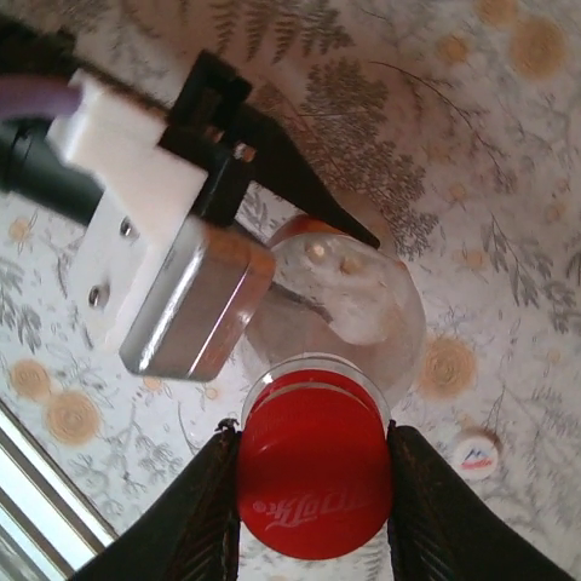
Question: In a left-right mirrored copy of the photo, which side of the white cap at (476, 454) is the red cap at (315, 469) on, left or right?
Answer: Right

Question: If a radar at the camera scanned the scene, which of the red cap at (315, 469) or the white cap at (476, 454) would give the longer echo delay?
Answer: The white cap

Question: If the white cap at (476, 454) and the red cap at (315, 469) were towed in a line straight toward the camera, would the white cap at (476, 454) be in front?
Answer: No

